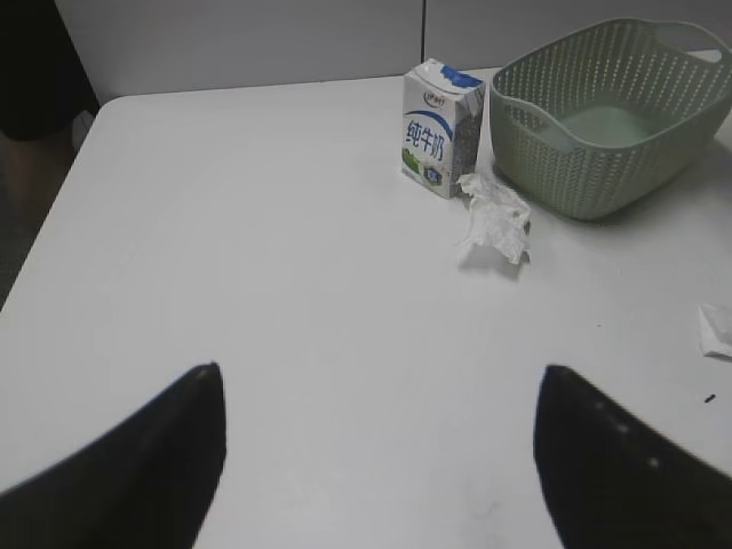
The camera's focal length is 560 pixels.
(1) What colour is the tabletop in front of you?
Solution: White
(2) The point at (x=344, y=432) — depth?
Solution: 37.8 centimeters.
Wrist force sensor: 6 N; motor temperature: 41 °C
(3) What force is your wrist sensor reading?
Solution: My wrist force sensor reads 6 N.
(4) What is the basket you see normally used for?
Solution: It is normally used for holding or carrying things.
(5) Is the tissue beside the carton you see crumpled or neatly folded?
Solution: Crumpled
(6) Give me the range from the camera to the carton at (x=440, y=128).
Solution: 49.5 centimeters.
